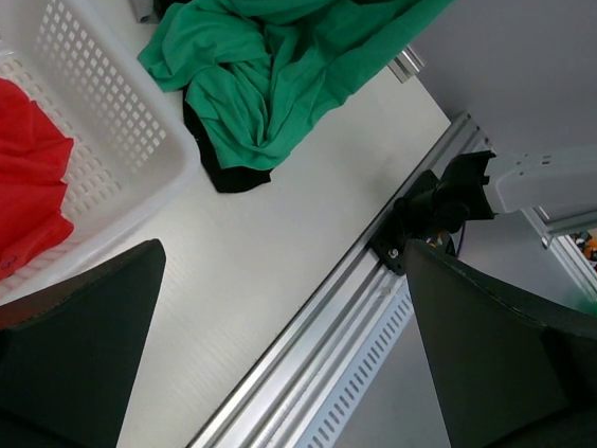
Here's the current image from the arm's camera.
> How far left or right should I steer the arm to line up with the white basket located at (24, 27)? Answer in a sentence.
The horizontal offset in the image from the tool tip to the white basket is 25.5cm left.
> Is the gripper going to be short of the white basket even after moving 50cm in the direction it points?
No
